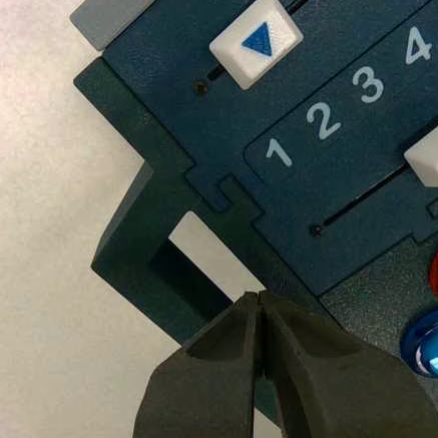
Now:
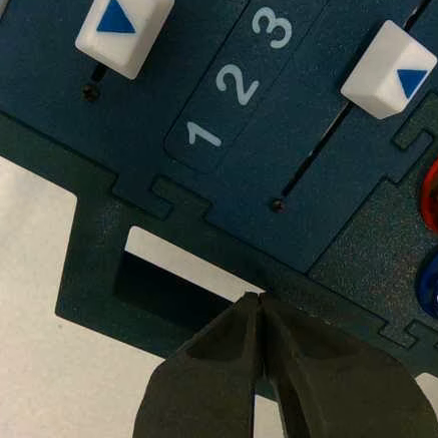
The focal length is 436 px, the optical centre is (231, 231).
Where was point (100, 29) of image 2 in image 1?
moved
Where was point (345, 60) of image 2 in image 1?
moved
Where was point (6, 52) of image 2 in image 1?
moved
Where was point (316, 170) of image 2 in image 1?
moved
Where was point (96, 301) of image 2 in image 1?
moved
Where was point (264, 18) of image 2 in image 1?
moved
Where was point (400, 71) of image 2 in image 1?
moved
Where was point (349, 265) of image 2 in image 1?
moved
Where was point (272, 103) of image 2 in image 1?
moved
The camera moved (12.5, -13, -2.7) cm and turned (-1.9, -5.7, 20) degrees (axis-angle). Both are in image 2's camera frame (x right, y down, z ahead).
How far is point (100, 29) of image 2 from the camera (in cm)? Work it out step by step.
Same point in image 1: it moved, so can't triangulate
Estimated depth ≈ 9.1 cm
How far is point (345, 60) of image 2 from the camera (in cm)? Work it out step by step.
Same point in image 1: it moved, so can't triangulate
Estimated depth ≈ 10.5 cm
